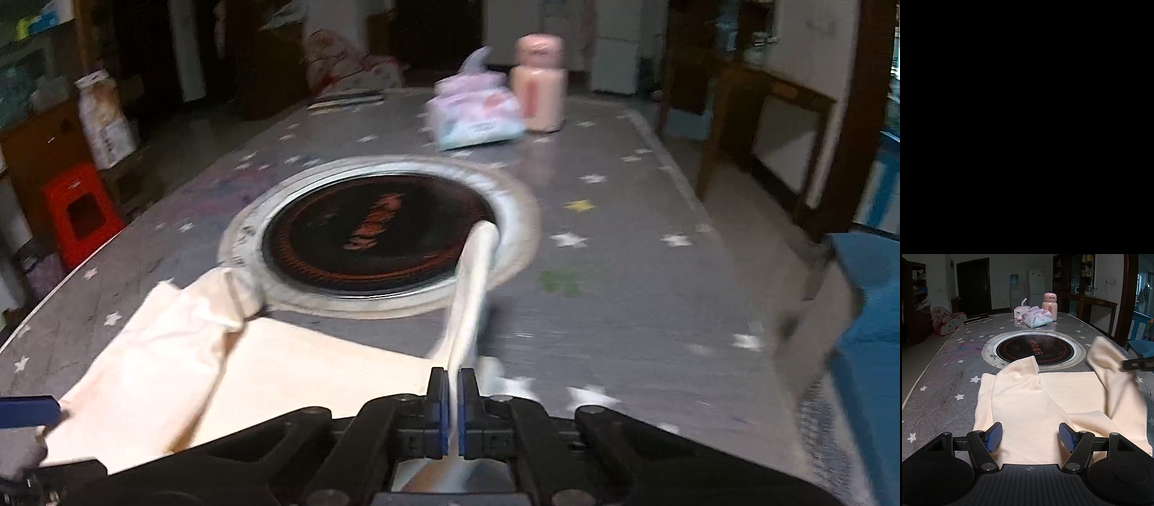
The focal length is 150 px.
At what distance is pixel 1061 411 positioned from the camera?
21.1cm

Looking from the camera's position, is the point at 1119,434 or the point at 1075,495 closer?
the point at 1075,495

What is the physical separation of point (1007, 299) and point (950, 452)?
4.96 m

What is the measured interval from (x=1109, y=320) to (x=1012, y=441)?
9.190ft

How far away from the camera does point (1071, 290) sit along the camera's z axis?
3.77 meters

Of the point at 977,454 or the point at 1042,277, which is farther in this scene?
the point at 1042,277

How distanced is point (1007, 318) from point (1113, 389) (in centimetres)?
72.6

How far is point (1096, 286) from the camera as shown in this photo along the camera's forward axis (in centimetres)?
223.3

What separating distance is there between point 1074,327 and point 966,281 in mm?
4667

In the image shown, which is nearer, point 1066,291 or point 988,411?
point 988,411

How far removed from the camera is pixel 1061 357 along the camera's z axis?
1.290ft

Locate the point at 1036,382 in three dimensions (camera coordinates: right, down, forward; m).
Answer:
(0.015, 0.005, 0.268)

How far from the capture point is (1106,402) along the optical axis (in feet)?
0.77

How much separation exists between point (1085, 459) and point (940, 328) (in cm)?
372.4

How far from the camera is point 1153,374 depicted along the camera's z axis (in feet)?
1.07

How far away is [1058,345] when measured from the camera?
0.46 m

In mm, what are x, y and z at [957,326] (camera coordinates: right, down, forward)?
(-1609, -1241, 2879)

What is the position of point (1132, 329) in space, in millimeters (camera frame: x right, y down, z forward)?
(2127, -1091, 2268)

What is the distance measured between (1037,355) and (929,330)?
396.1 centimetres

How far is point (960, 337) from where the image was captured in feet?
1.84

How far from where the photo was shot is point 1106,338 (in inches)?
21.15

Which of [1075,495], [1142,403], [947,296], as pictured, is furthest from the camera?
[947,296]

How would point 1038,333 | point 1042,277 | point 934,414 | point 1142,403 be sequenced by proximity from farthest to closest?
point 1042,277
point 1038,333
point 934,414
point 1142,403
